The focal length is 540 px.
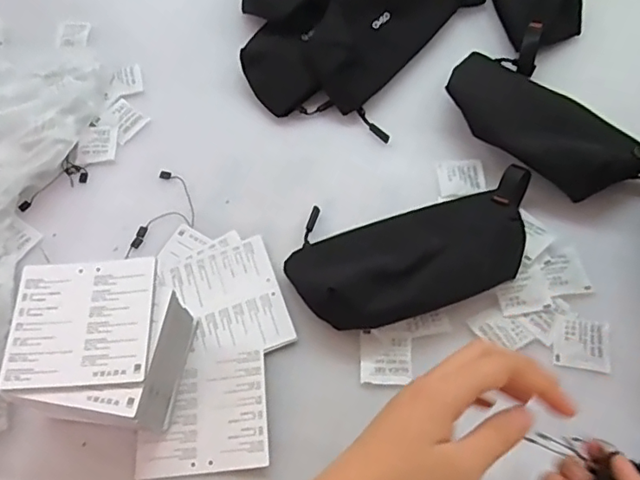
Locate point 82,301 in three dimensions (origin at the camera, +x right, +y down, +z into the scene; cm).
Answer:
(-16.9, 4.3, 37.9)

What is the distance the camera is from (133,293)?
379mm

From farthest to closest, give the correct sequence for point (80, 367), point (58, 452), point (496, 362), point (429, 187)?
1. point (429, 187)
2. point (58, 452)
3. point (80, 367)
4. point (496, 362)

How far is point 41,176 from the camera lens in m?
0.51

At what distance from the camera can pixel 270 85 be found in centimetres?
54.5

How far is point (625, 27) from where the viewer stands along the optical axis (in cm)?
58.2

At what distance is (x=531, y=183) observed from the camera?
484 mm

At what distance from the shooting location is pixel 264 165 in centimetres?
51.5

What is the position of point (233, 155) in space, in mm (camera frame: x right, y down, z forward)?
(-85, -82, 524)

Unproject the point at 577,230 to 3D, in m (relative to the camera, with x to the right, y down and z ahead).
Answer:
(0.220, -0.009, 0.468)

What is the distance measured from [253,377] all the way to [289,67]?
1.034 ft

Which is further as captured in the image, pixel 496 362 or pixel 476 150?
pixel 476 150

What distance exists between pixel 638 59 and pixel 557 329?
319 millimetres

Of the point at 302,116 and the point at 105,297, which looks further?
the point at 302,116

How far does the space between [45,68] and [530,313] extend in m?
0.54

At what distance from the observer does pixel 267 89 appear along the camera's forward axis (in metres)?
0.54

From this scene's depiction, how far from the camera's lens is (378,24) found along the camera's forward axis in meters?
0.56

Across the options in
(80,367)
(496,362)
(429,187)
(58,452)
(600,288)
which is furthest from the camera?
(429,187)

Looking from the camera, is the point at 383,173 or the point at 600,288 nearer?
the point at 600,288

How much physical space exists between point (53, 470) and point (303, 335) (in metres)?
0.21

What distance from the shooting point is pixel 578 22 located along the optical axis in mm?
575

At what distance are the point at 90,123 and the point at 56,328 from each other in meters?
0.25

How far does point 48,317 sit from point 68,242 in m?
0.13
